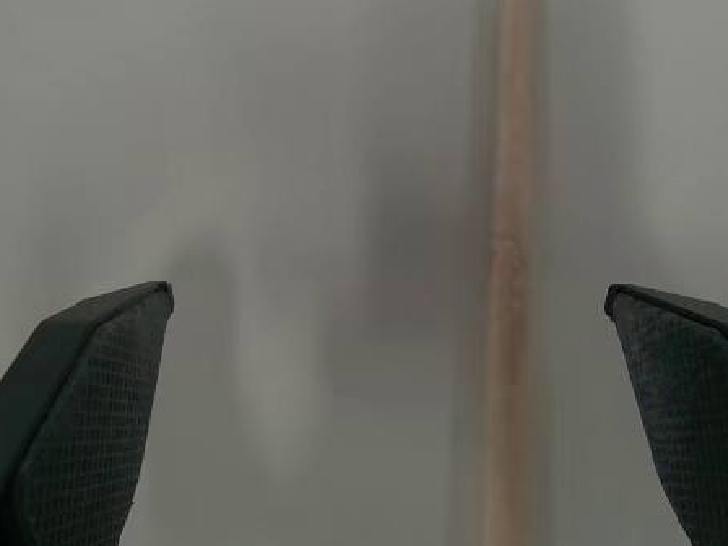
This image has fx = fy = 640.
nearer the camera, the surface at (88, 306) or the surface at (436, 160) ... The surface at (88, 306).
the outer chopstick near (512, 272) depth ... 11.8 centimeters.
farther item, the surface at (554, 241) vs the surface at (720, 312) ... The surface at (554, 241).
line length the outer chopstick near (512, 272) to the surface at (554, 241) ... 0.9 centimeters.
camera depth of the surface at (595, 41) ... 12.6 centimeters.
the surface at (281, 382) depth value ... 11.4 centimeters.
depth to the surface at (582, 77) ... 12.4 centimeters.
